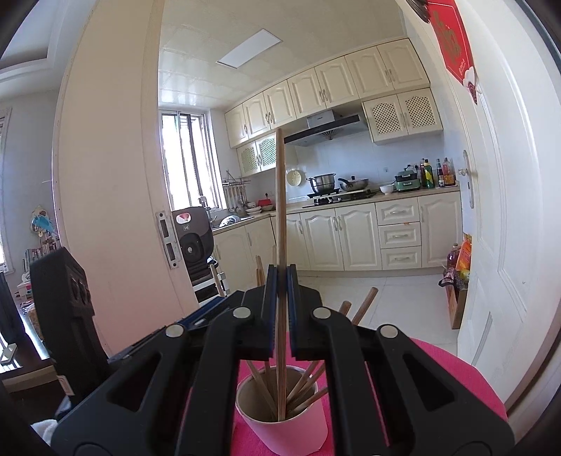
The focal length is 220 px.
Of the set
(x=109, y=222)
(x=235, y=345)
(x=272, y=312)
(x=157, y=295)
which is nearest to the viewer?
(x=235, y=345)

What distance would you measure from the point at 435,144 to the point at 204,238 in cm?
218.7

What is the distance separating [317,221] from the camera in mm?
2182

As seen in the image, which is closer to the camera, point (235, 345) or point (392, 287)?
point (235, 345)

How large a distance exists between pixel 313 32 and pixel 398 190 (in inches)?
65.25

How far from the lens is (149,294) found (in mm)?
401

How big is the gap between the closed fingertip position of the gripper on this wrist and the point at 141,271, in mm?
418

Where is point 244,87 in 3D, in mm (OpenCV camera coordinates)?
(-447, -1531, 2226)

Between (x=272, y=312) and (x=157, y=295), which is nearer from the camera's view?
(x=272, y=312)

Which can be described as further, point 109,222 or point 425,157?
point 425,157

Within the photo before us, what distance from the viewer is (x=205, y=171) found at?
266.1 centimetres

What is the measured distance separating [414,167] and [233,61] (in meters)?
2.081

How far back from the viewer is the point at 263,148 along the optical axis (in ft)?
8.775

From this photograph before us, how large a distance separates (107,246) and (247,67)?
2.157 meters

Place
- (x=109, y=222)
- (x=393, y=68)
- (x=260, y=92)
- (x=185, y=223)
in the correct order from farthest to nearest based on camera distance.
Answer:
(x=260, y=92) → (x=393, y=68) → (x=185, y=223) → (x=109, y=222)

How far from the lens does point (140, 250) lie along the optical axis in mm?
401

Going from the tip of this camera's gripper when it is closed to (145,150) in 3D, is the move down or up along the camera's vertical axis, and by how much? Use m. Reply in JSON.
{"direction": "up", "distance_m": 0.194}

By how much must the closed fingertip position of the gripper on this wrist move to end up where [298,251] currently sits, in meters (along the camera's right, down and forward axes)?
(0.188, 0.357, 2.256)

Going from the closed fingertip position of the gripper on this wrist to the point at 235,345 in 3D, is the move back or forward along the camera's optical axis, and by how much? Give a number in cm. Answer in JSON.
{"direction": "back", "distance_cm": 6.7}

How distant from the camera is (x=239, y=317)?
0.245 feet

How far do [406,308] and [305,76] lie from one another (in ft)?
7.908

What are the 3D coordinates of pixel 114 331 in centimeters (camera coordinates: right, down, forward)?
(-35.6, 24.6, 30.6)

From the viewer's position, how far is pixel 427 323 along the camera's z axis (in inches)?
41.08

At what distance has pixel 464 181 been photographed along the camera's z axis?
1172mm

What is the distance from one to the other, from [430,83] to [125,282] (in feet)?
7.804

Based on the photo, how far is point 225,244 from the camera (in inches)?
76.39

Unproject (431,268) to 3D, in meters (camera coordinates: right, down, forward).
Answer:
(1.353, 0.474, 1.580)
